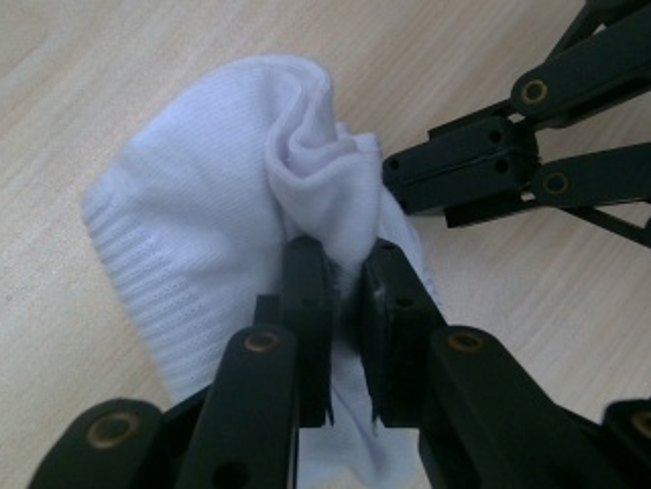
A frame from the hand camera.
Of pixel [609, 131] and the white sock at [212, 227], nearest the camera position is the white sock at [212, 227].
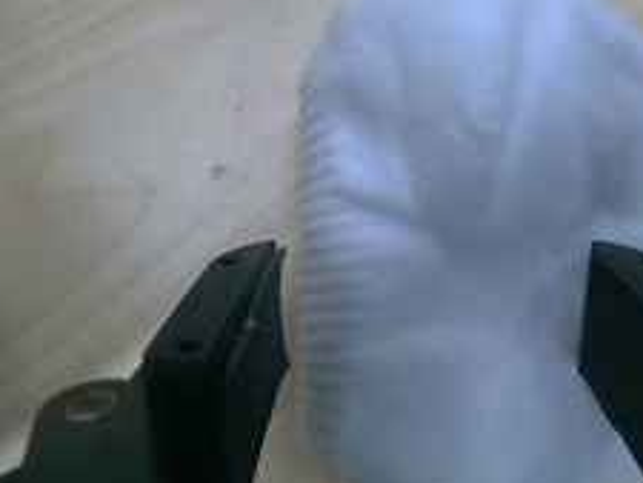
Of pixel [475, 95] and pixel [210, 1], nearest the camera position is pixel [475, 95].
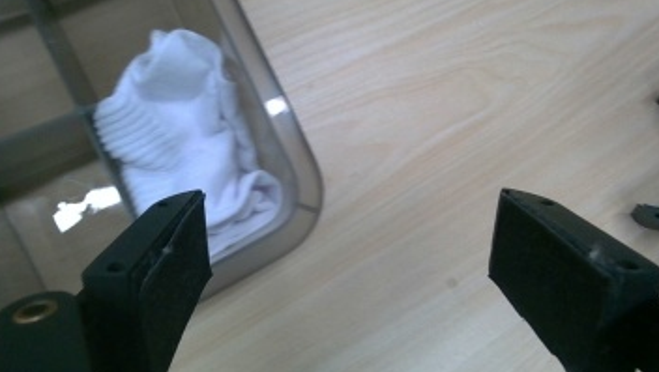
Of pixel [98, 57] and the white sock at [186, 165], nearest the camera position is the white sock at [186, 165].
